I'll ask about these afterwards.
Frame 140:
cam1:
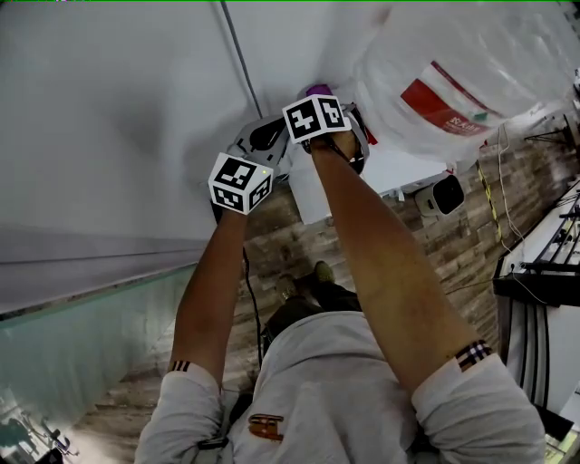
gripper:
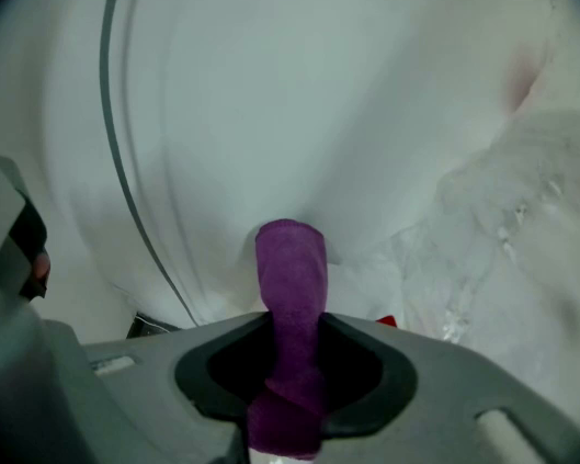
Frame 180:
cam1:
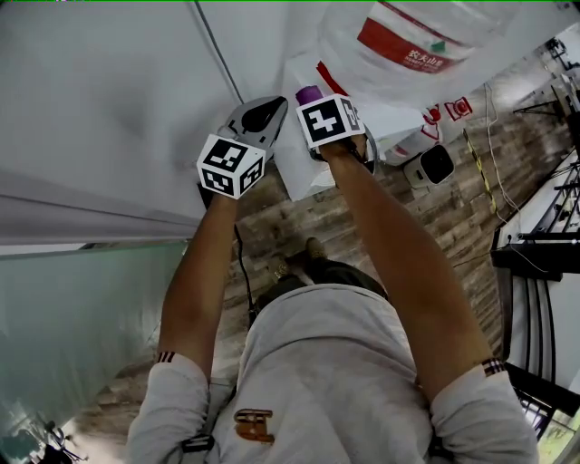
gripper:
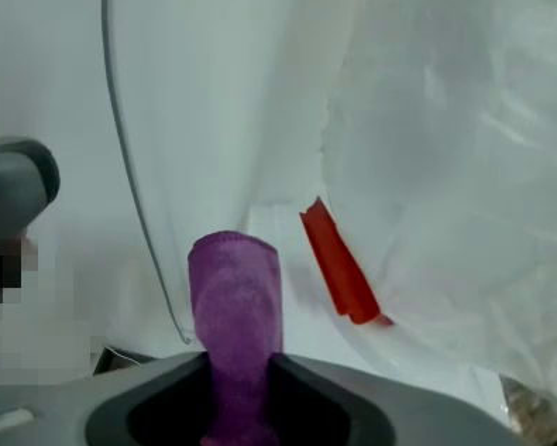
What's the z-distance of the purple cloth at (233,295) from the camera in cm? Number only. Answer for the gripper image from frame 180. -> 9.7
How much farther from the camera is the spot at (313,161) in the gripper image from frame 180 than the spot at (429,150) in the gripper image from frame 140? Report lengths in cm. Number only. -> 16.0
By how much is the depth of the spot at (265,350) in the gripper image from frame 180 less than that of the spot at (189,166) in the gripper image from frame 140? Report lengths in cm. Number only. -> 2.2
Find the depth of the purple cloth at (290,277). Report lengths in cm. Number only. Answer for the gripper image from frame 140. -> 9.9
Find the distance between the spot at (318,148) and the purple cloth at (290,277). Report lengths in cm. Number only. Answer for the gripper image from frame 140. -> 8.2
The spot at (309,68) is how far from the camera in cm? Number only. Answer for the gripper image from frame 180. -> 18.8
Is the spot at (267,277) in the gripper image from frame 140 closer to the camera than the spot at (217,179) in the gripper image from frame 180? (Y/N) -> Y.
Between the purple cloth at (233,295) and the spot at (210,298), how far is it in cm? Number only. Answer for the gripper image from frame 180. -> 1.2
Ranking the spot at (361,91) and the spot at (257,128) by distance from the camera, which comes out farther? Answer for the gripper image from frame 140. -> spot at (257,128)
